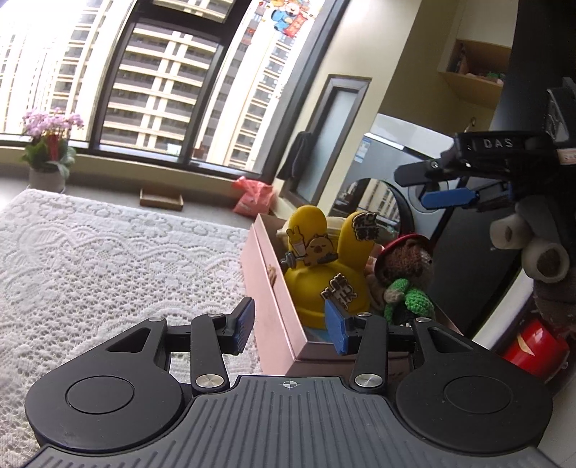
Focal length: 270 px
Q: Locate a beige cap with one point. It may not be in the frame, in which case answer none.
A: none
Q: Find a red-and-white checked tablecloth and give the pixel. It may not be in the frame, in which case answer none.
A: none
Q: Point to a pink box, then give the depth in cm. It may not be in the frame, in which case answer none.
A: (273,306), 21.0 centimetres
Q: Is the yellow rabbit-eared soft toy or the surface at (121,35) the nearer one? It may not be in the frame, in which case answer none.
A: the yellow rabbit-eared soft toy
